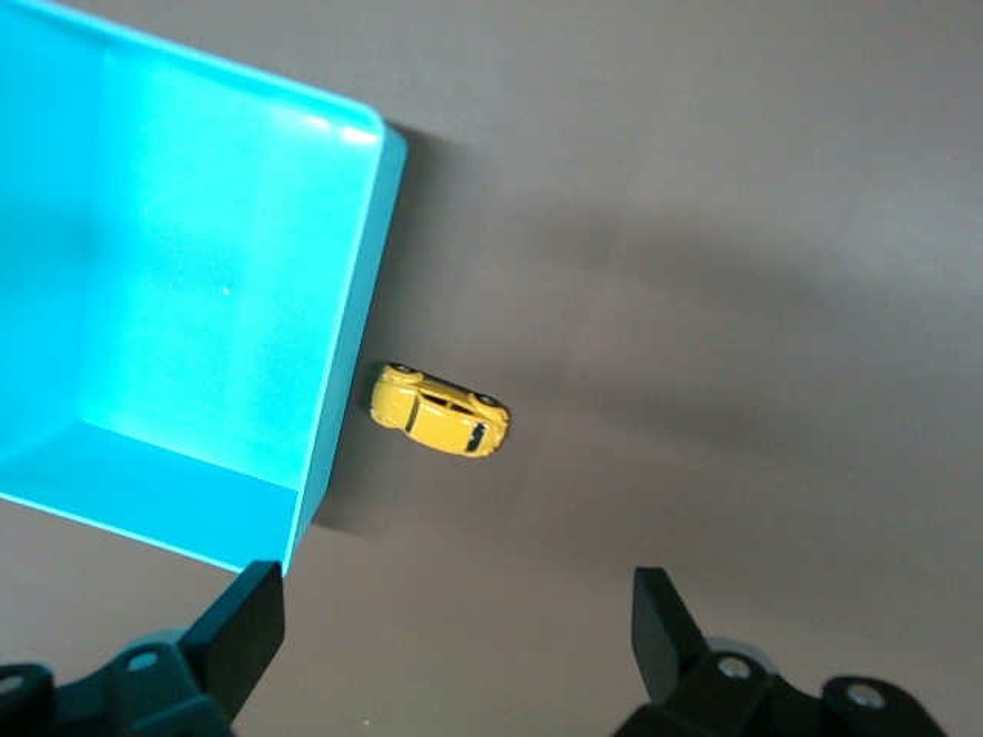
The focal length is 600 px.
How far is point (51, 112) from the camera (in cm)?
38.9
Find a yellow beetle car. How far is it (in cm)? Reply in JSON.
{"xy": [438, 413], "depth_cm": 44.0}
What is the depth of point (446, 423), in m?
0.442
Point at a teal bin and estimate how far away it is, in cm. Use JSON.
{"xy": [195, 200], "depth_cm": 44.0}
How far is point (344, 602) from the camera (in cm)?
54.5
